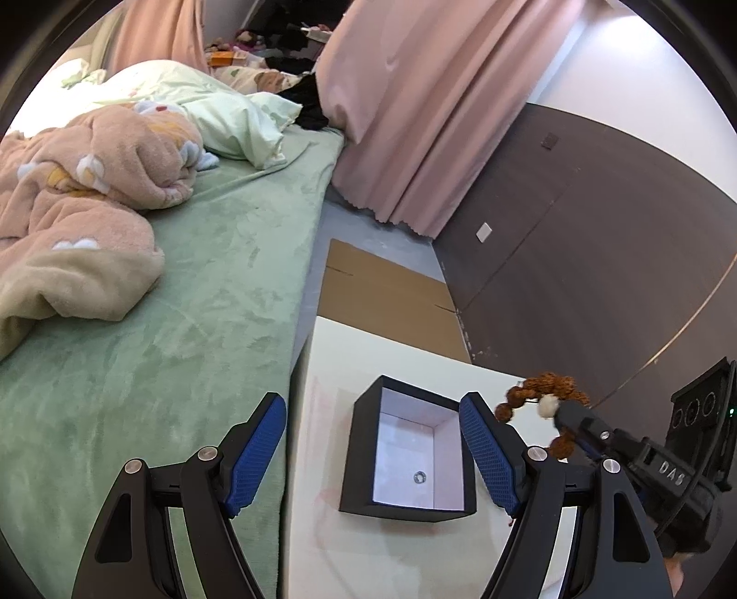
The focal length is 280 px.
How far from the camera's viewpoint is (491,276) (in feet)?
3.994

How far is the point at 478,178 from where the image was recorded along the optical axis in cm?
149.0

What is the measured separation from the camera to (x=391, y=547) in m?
0.193

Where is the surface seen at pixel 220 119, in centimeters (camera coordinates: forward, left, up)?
(44.1, 33.1, 44.2)

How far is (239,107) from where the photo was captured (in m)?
0.441

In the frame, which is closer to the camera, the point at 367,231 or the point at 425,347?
the point at 425,347

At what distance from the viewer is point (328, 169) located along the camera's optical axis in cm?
76.5

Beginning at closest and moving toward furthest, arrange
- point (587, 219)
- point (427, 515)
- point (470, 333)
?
point (427, 515) → point (587, 219) → point (470, 333)

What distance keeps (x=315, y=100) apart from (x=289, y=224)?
100.9 centimetres

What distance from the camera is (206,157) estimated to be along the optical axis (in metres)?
0.451

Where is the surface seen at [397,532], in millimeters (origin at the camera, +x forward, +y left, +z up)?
(206, -25, -194)

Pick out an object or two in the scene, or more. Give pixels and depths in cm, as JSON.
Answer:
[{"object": "box", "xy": [364, 443], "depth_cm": 21.7}]

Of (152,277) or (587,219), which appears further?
(587,219)

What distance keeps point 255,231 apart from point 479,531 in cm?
51.1

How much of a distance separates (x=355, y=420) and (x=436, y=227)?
5.454ft

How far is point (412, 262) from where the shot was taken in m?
1.543

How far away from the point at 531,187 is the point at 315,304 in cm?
110.3

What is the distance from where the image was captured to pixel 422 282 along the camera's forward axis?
4.772 feet
